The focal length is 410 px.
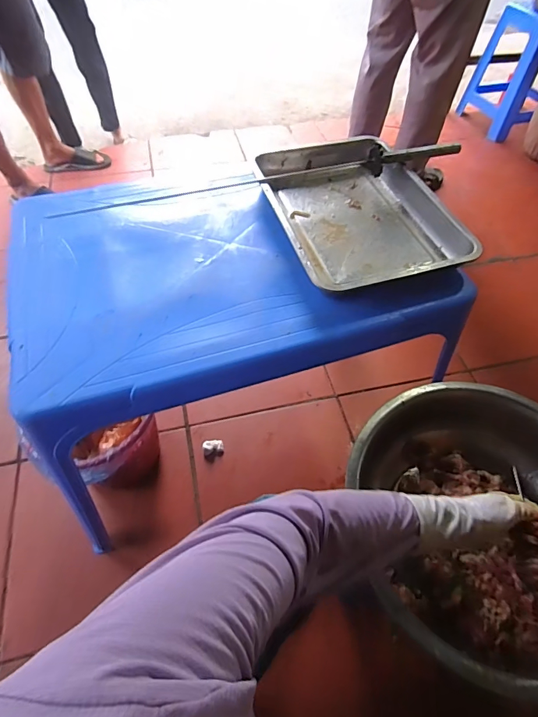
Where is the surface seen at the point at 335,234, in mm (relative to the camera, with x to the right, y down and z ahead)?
(119, -224, 729)

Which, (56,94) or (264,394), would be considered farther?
(56,94)

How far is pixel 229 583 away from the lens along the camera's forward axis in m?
0.235

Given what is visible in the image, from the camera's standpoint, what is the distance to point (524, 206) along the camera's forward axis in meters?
1.713

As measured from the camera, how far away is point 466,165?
1.816 m

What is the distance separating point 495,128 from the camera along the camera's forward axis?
6.569ft

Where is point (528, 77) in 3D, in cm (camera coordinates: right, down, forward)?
(120.0, -129.9, 186.9)

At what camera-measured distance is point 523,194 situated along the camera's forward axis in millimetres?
1773

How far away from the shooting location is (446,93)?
4.687 ft

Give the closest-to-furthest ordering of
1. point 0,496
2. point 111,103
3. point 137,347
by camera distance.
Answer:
point 137,347
point 0,496
point 111,103

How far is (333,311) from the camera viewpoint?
62.1 centimetres

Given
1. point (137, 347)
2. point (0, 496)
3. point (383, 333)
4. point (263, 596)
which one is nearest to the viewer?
point (263, 596)

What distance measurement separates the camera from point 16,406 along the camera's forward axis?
516 mm

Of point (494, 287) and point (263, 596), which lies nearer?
point (263, 596)

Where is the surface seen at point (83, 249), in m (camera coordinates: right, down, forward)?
(-0.313, -0.183, 0.684)

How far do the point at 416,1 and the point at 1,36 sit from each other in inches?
49.94

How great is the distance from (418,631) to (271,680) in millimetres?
414

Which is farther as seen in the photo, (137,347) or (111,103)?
(111,103)

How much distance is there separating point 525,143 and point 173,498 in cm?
219.2

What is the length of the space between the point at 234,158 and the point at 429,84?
0.812 meters

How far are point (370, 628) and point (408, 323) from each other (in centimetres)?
60.6

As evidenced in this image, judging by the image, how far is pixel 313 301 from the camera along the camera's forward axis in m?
0.629

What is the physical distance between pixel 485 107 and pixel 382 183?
1.760 metres
